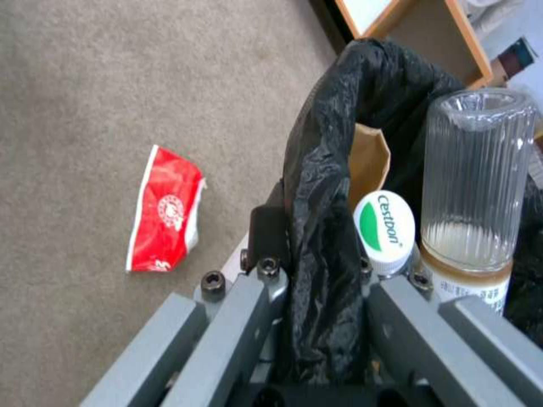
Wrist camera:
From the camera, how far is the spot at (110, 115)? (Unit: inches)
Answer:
17.6
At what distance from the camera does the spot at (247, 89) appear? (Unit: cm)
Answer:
69.3
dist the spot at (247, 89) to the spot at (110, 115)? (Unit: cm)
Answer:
33.7
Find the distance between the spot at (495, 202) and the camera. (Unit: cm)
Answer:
15.2
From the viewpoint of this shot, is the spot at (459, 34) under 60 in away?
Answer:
Yes
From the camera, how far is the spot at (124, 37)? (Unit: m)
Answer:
0.508
